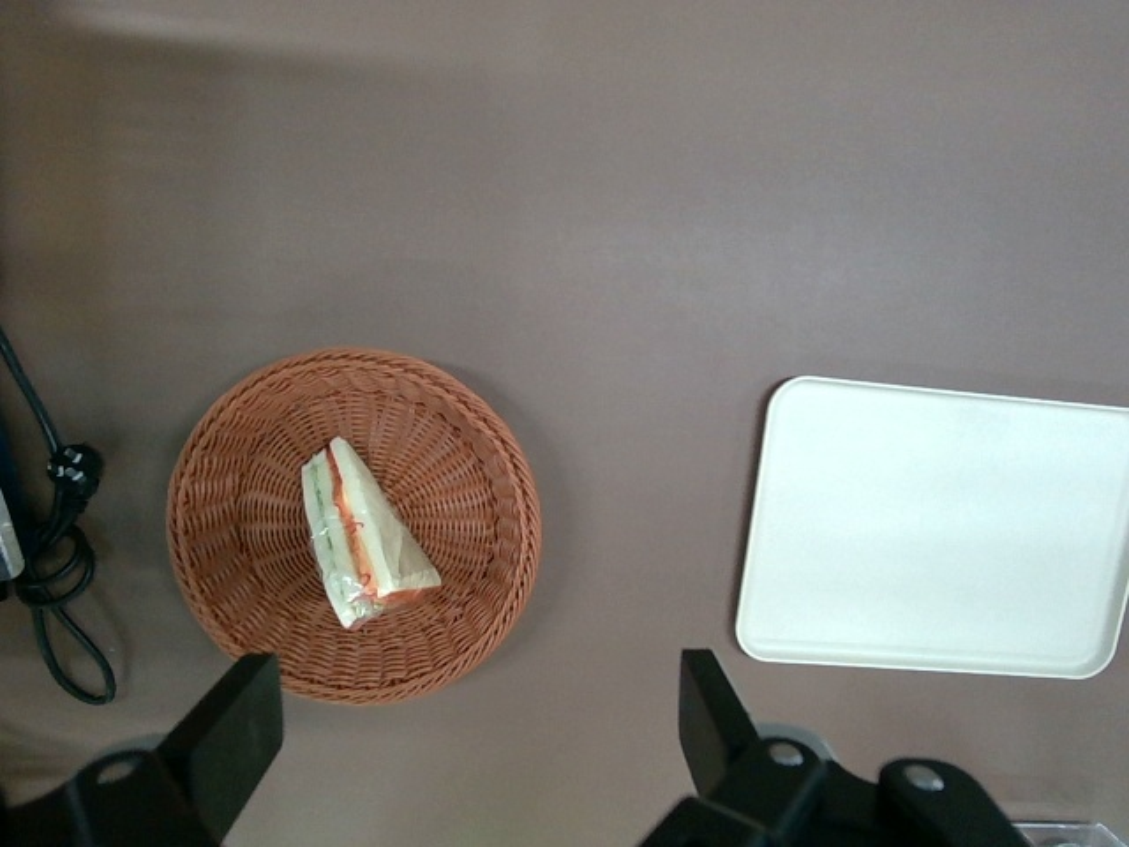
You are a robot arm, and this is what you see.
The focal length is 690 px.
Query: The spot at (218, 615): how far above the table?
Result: 50 mm
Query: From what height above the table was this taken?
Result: 586 mm
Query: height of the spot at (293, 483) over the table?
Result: 16 mm
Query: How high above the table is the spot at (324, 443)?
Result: 17 mm
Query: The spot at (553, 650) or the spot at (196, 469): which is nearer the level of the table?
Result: The spot at (553, 650)
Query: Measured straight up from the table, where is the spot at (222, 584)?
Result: 36 mm
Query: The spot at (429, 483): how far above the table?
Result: 19 mm
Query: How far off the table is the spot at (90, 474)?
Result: 19 mm
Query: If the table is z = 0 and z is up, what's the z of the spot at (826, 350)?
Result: 0 mm
